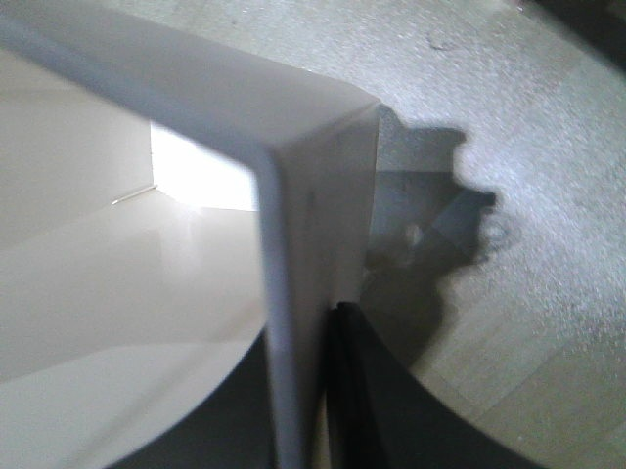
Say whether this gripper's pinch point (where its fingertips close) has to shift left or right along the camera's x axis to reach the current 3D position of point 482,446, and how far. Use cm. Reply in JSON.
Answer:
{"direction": "right", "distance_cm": 2.1}

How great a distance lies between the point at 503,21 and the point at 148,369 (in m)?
0.60

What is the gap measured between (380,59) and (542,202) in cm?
29.6

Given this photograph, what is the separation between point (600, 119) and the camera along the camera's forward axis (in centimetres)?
62.2

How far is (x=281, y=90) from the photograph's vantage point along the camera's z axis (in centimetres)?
12.7

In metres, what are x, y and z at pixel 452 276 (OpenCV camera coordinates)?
(0.196, 0.082, 0.694)

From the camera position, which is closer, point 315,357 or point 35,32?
point 35,32

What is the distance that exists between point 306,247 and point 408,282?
0.64 m

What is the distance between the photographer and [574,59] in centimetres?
62.4

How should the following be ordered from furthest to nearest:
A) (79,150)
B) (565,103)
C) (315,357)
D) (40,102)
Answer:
1. (565,103)
2. (79,150)
3. (40,102)
4. (315,357)

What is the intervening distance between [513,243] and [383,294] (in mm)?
193

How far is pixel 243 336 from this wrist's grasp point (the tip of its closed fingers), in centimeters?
21.5

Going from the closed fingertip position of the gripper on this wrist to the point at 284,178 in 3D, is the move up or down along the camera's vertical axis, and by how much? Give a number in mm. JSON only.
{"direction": "up", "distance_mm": 36}

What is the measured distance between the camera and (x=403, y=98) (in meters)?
0.69

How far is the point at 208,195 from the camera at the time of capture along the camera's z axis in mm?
605

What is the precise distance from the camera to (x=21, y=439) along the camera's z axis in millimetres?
223

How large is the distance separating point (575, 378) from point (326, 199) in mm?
682

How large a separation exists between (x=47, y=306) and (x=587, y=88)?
0.64m

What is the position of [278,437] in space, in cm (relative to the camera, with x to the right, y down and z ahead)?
(-0.5, 3.0, 6.7)

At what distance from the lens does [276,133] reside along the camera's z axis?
0.08m

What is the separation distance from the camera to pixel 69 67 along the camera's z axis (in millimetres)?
82

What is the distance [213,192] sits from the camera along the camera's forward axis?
604mm

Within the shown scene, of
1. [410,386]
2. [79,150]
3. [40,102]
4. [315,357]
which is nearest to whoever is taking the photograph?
[410,386]

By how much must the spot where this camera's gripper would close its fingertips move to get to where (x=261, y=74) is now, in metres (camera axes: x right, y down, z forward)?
(-0.015, -0.072, 0.022)

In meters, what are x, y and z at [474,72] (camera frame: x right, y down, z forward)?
(0.216, -0.196, 0.661)

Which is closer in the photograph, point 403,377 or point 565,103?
point 403,377

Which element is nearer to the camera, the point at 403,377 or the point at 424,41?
the point at 403,377
